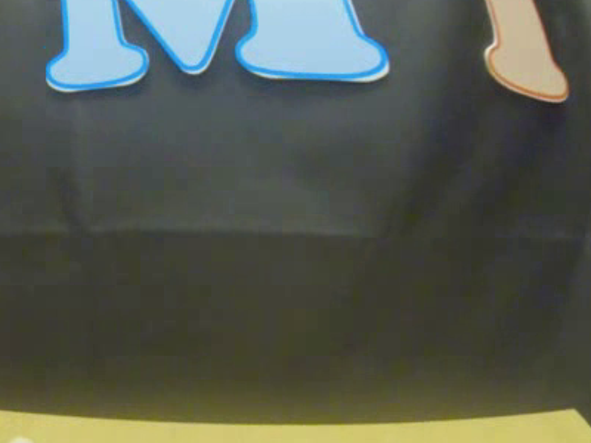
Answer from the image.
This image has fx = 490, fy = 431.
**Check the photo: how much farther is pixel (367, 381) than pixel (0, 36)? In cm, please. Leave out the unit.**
12.2

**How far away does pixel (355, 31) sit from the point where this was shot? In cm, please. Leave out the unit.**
47.8

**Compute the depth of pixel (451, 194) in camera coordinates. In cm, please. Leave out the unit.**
52.0

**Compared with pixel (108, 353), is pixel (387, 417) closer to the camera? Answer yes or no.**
no

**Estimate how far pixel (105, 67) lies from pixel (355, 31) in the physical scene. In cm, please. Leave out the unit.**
26.9

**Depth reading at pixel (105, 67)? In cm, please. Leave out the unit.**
45.5

